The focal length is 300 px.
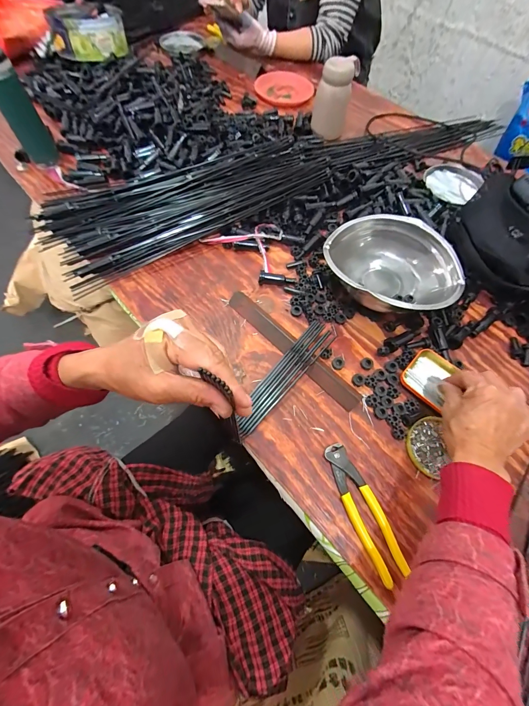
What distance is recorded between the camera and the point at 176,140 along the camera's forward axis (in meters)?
0.682

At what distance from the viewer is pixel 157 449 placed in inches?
24.56

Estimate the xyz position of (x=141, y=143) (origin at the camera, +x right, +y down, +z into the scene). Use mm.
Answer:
(-280, -478, 694)

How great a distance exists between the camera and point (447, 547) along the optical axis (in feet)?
0.909

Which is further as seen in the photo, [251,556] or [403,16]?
[403,16]

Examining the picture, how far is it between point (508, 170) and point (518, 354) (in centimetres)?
33.8

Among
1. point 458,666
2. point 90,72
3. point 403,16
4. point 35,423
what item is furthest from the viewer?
point 403,16

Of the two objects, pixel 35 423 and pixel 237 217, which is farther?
pixel 237 217

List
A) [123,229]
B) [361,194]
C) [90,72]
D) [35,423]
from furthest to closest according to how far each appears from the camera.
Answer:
[90,72], [361,194], [123,229], [35,423]

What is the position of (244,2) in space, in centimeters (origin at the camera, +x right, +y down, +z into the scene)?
(-6.2, -106.5, 92.4)

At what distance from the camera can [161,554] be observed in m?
0.476

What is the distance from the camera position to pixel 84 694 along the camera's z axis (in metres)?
0.162

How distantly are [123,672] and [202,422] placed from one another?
0.470 m

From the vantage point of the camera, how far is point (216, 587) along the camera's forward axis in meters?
0.457

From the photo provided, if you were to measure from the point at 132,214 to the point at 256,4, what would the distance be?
1292 millimetres

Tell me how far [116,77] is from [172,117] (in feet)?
0.709

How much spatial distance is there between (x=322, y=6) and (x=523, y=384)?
1274 mm

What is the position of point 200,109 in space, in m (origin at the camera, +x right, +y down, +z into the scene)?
(-0.155, -0.585, 0.732)

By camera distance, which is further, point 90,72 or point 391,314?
point 90,72

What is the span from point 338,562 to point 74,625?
305mm

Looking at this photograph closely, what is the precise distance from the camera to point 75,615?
0.214 m

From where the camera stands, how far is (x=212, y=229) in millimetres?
574

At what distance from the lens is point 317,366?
18.79 inches
